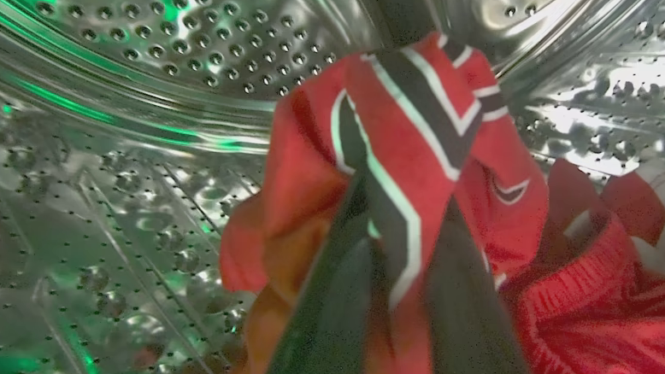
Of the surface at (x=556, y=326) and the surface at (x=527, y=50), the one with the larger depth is the surface at (x=527, y=50).
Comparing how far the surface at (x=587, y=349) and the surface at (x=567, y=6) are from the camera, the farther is the surface at (x=567, y=6).
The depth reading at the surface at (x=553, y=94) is 0.303 m.
